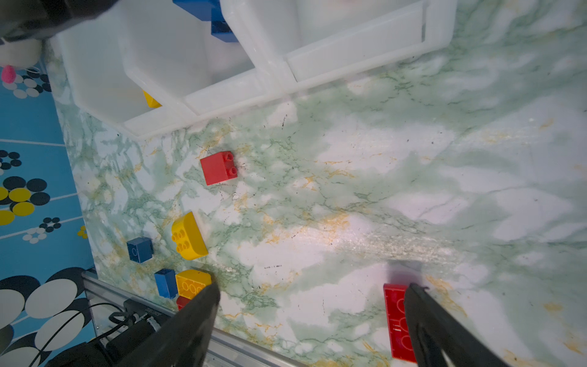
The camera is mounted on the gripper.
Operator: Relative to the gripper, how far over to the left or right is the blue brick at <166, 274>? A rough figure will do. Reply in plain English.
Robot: The sideways correction needed to align the end effector with the blue brick at <166, 274> is 23 cm left.
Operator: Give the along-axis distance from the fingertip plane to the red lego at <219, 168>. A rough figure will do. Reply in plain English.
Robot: The fingertips would draw even with the red lego at <219, 168> after a forward move of 16 cm.
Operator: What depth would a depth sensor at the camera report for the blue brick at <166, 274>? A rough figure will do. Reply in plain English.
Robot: The blue brick at <166, 274> sits 33 cm from the camera.
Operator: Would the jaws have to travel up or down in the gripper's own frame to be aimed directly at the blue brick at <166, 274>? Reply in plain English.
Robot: In the gripper's frame, pointing straight at the blue brick at <166, 274> requires the gripper to move down.
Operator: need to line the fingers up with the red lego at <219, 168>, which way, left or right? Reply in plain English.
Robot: Aligning the TCP with the red lego at <219, 168> requires a shift to the left.
